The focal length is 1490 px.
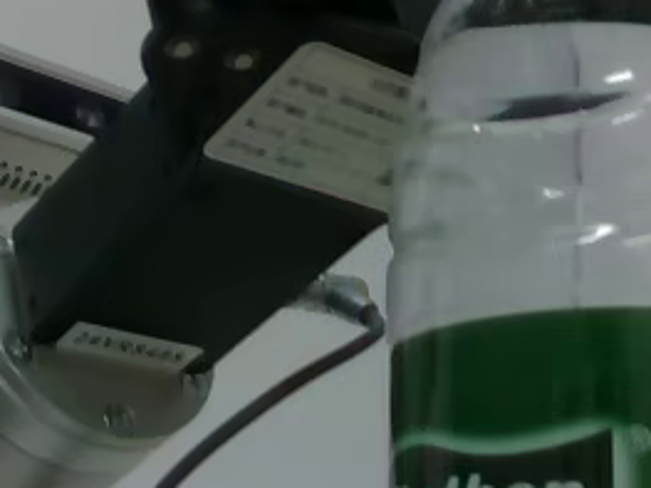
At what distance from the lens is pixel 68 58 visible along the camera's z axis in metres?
0.779

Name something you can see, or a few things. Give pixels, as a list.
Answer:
- bottle [622,419]

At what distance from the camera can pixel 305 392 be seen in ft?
2.664

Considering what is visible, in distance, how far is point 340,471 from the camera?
814 mm

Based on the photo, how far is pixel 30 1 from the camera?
775 mm
